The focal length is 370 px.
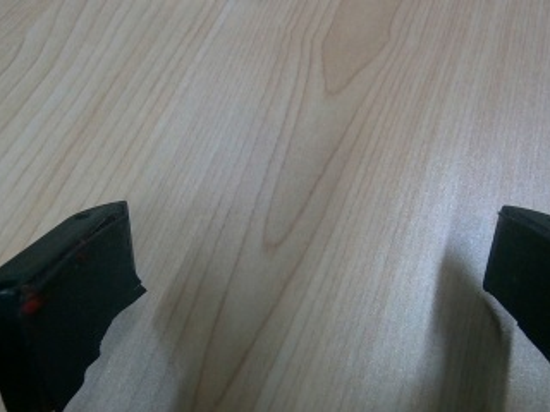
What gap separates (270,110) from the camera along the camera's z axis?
0.426 ft

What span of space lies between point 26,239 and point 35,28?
0.098 metres

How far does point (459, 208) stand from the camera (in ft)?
0.362

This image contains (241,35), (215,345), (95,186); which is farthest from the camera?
(241,35)

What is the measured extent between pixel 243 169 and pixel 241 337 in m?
0.052

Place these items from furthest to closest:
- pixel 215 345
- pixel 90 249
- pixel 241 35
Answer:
pixel 241 35
pixel 215 345
pixel 90 249

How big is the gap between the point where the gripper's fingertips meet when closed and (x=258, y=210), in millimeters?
16

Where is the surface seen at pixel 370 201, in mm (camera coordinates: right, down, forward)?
(29, -1, 113)

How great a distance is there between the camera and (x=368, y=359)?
0.315 ft

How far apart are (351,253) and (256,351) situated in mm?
38

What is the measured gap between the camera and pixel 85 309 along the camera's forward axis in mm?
71

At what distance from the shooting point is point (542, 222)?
73 millimetres

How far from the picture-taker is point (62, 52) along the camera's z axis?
5.93 inches

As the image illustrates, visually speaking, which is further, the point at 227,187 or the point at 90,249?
the point at 227,187

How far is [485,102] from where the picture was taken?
0.407ft

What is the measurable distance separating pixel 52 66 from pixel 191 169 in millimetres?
79

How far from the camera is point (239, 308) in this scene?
0.340 feet

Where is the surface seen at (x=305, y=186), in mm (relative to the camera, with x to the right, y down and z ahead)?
(9, -6, 117)

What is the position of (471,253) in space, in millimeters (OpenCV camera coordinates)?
(56, 13, 105)

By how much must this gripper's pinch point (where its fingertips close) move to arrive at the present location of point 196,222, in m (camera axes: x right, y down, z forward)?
(-0.034, -0.003, 0.002)

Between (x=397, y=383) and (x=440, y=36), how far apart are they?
120 mm

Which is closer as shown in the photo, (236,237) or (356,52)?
(236,237)

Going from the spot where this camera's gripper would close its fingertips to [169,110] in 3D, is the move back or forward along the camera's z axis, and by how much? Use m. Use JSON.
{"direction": "forward", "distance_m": 0.020}

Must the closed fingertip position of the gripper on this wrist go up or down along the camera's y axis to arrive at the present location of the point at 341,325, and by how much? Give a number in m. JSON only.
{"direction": "down", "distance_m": 0.024}

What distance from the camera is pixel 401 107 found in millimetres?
126
